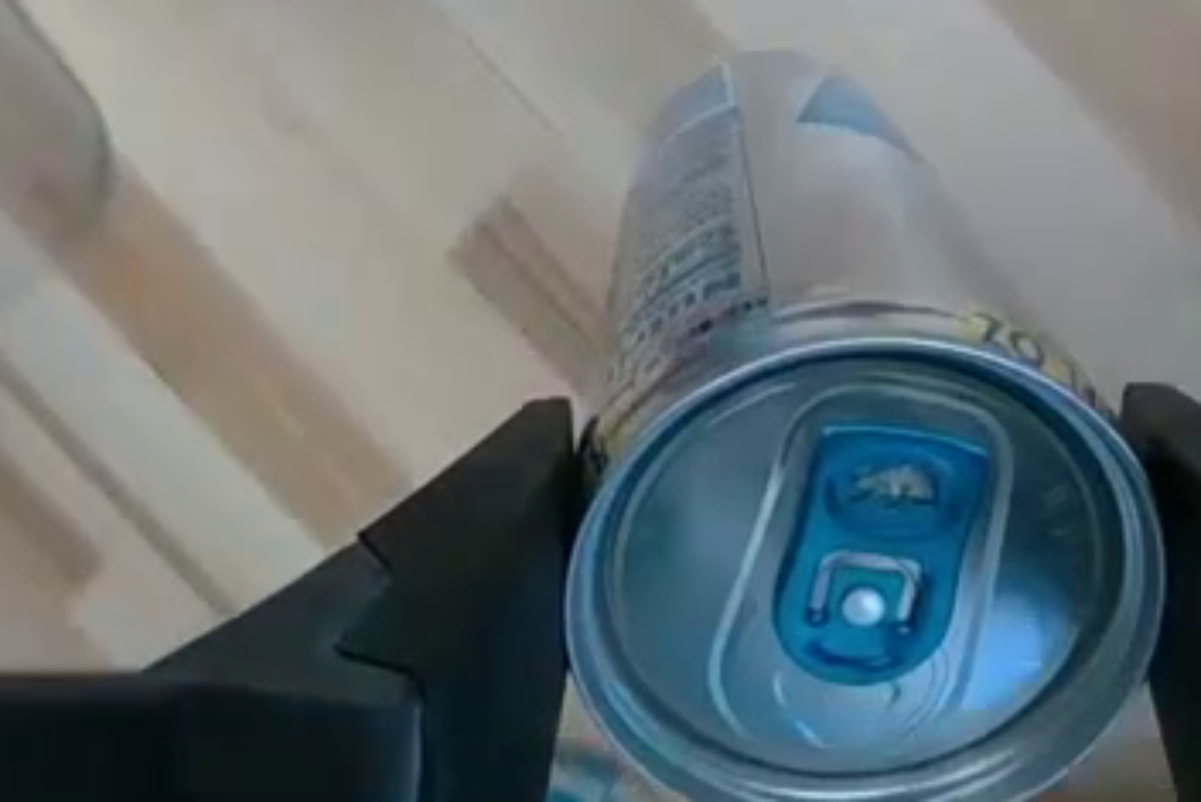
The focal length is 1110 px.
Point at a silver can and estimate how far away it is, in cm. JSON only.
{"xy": [864, 595], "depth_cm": 9.3}
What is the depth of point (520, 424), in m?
0.098
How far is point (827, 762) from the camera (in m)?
0.097
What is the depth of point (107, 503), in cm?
32.3
